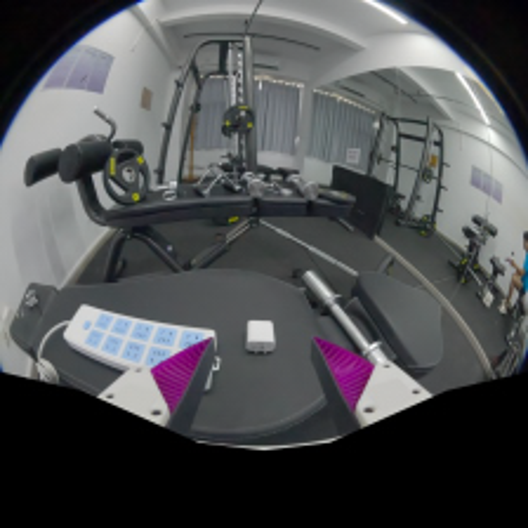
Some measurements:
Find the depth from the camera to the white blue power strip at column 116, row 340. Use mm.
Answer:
249
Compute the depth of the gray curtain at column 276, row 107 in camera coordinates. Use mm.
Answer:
3514
